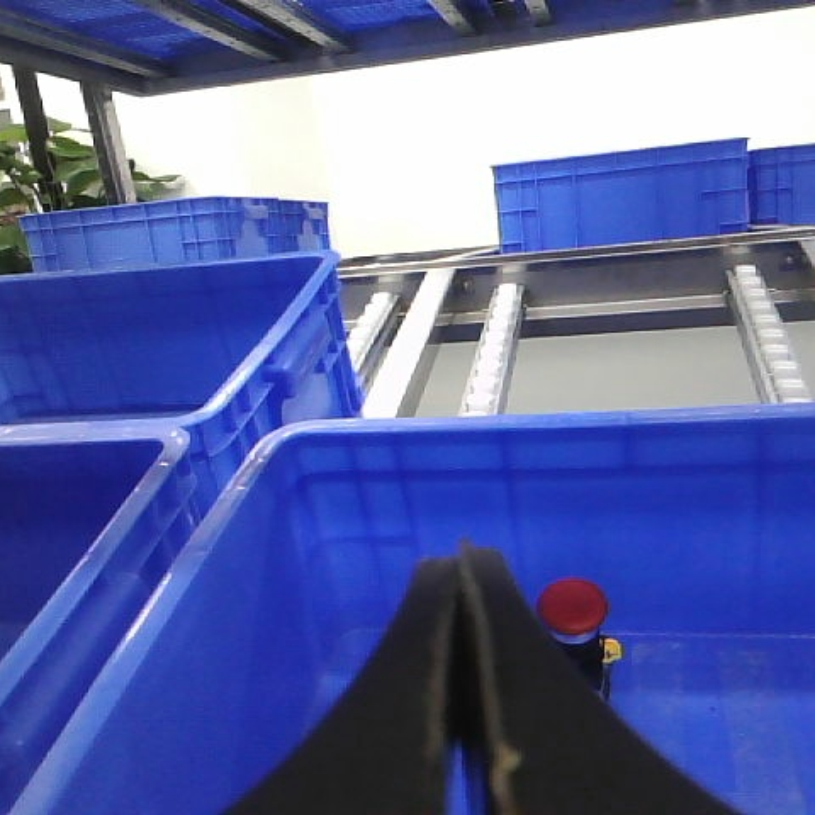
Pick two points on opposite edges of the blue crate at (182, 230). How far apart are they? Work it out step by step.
True span ~ 71.3 cm
Edges: (29, 245), (327, 217)
Span in pixels = sqrt((327 - 29)**2 + (245 - 217)**2) = 299 px
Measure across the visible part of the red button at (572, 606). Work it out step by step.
True span ~ 3.3 cm
Edges: (572, 578), (572, 634)
Span in pixels = 634 - 578 = 56 px
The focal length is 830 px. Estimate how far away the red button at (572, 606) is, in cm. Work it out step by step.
Depth = focal length * true span / span in pixels = 830 * 3.3 / 56 = 48.9 cm
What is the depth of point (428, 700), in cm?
7.8
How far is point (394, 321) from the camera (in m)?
1.125
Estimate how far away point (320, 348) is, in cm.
73.1
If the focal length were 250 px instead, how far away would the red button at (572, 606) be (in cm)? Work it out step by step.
Depth = focal length * true span / span in pixels = 250 * 3.3 / 56 = 14.7 cm
